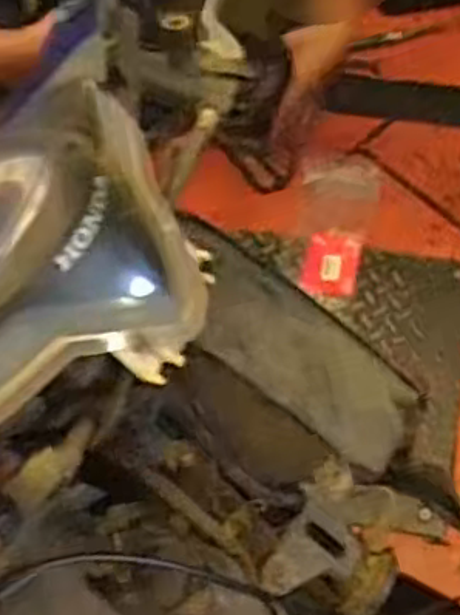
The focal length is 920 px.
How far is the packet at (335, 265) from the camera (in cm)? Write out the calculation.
Edge pixels: (331, 231), (331, 299)
Physical size ≈ 11.8 cm
Size in pixels = 299 − 231 = 68 px
Depth = focal length × physical size / size in pixels = 920 × 11.8 / 68 = 159.6 cm
